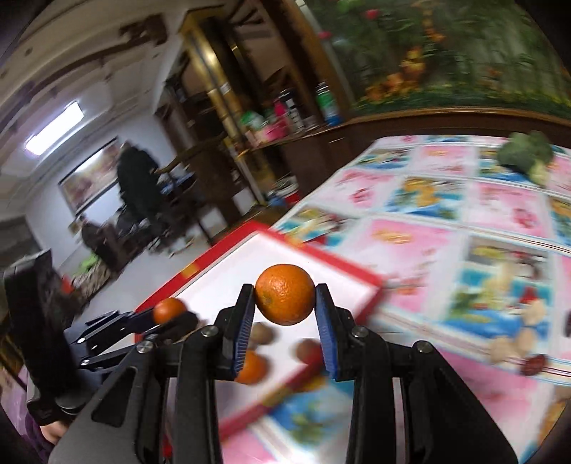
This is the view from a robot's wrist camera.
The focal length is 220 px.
> does pixel (154, 161) sit closer to the lens than pixel (456, 131) does
a) Yes b) No
b
> does pixel (367, 206) sit closer to the lens than pixel (268, 187) does
a) Yes b) No
a
> does pixel (141, 164) sit closer to the lens than pixel (228, 377) does
a) Yes b) No
b
> Need depth of pixel (155, 258) from the camera.
a) 2.88 m b) 1.57 m
a
> Measure pixel (456, 131) to pixel (154, 161), straight line.
a) 2.06 m b) 1.46 m c) 2.92 m d) 1.03 m
c
